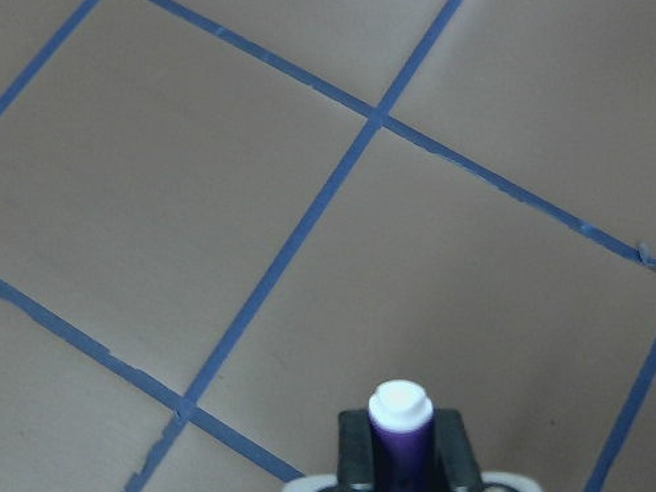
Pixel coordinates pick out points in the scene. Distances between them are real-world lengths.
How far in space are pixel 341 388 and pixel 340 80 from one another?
0.22 m

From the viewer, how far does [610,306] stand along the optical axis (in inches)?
15.99

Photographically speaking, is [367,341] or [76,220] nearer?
[367,341]

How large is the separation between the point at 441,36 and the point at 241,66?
0.504 ft

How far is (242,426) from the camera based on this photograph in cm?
39.1

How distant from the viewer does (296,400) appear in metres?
0.39

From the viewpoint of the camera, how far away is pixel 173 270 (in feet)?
1.37

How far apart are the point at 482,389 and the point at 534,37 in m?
0.27

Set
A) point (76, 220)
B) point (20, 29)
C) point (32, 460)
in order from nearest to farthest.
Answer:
point (32, 460)
point (76, 220)
point (20, 29)

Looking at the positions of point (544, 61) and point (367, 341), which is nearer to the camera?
point (367, 341)

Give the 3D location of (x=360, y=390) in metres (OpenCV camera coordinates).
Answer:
(0.021, 0.093, 0.395)

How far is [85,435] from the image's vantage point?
39.1 centimetres

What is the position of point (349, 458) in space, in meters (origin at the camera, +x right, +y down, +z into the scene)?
(0.005, 0.044, 0.129)

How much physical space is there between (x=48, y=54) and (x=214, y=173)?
16.2 centimetres

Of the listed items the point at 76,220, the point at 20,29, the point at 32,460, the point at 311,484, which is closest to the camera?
the point at 311,484

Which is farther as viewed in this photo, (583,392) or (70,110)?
(70,110)

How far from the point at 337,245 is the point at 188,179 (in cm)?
11.6

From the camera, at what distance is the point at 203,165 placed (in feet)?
1.44

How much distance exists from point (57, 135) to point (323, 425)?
10.92 inches

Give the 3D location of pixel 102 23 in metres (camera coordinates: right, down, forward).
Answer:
(-0.172, -0.171, 0.471)

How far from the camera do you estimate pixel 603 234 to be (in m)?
0.42

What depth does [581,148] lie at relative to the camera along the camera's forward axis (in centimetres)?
43.7

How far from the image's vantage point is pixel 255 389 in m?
0.40
